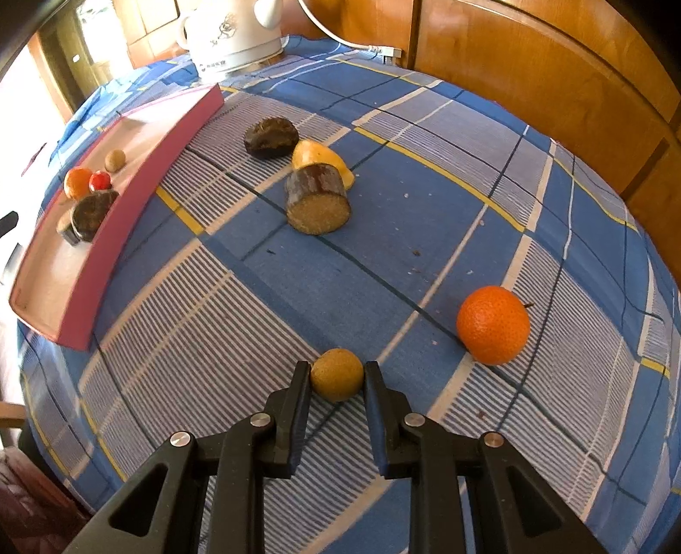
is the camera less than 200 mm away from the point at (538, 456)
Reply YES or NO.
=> YES
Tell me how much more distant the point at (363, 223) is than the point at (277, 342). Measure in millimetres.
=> It's 35 mm deeper.
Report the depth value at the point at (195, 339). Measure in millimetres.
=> It's roughly 127 mm from the lens.
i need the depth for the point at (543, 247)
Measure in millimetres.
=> The point at (543, 247) sits about 159 mm away.
